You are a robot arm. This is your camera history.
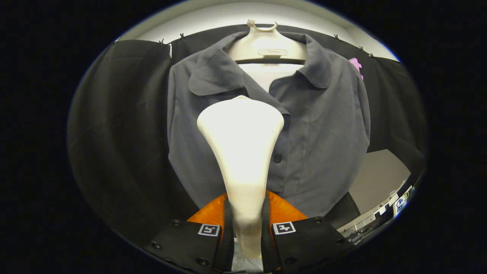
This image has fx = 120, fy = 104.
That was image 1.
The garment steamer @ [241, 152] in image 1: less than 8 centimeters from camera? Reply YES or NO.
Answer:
NO.
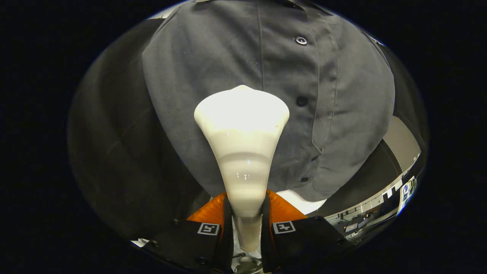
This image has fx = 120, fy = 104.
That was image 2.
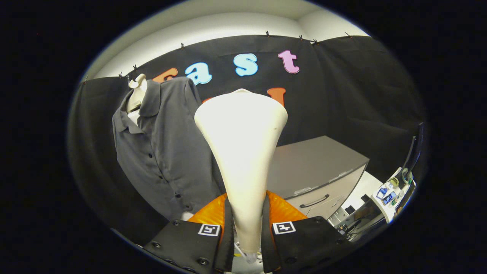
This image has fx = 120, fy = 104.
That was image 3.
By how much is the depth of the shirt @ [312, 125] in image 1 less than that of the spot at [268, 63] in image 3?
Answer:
68.7 centimeters.
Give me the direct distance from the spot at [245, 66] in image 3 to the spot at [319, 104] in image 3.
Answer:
Around 84.3 centimeters.
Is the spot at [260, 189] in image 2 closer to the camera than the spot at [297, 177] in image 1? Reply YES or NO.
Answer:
YES.
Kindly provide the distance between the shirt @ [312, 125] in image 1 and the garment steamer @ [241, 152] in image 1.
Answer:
Around 13.3 centimeters.
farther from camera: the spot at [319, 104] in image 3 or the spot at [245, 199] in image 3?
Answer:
The spot at [319, 104] in image 3.
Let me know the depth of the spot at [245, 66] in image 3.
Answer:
Around 84.6 centimeters.
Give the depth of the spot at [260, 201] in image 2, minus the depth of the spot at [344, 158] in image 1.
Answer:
-7.1 centimeters.
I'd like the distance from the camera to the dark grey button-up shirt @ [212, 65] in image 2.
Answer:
Around 12.7 centimeters.
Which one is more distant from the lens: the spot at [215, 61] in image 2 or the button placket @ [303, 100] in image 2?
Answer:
The button placket @ [303, 100] in image 2.
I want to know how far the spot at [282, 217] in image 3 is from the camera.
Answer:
Around 7.8 centimeters.
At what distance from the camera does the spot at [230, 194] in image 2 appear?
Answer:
Around 11.0 centimeters.
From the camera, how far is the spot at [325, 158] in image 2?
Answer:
Around 20.0 centimeters.
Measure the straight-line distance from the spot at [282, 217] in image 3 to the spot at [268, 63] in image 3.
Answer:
Around 115.8 centimeters.
